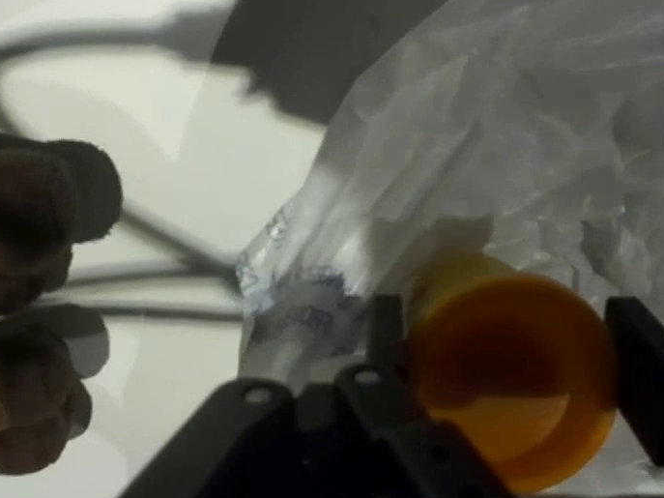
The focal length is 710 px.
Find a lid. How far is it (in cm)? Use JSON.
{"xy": [512, 397], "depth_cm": 16.0}
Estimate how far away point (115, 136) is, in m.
0.205
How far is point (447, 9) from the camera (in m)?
0.186
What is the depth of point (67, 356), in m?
0.213
